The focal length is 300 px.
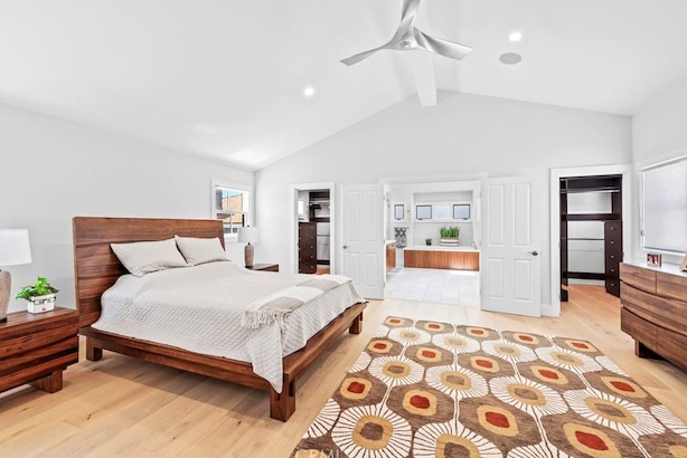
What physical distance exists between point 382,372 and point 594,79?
383 cm

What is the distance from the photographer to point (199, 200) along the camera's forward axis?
4654 mm

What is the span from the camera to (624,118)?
154 inches

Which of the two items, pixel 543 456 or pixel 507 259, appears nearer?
pixel 543 456

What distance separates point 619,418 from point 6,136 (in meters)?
5.21

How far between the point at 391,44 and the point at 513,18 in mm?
1185

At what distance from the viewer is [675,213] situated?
3.09m

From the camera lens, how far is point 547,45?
2928mm

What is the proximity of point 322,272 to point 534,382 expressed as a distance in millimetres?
5771

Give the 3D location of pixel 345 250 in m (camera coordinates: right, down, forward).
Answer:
(0.02, 0.38, 5.29)

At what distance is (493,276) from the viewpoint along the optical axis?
14.4 feet

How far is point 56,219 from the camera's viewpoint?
2.98 m

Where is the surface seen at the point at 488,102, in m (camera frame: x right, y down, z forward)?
(2.15, -1.89, 4.51)

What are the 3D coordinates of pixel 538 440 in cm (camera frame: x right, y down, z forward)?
(112, 121, 175)

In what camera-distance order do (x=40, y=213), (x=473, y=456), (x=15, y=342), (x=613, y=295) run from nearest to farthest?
(x=473, y=456), (x=15, y=342), (x=40, y=213), (x=613, y=295)

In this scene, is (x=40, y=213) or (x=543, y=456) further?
(x=40, y=213)

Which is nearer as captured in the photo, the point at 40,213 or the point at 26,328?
the point at 26,328

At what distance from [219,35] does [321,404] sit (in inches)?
121

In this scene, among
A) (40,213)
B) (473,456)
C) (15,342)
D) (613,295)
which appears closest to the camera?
(473,456)

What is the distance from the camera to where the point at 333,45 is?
122 inches

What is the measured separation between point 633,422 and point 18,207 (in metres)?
5.04

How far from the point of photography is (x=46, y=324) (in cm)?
214

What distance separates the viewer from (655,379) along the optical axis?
245 cm
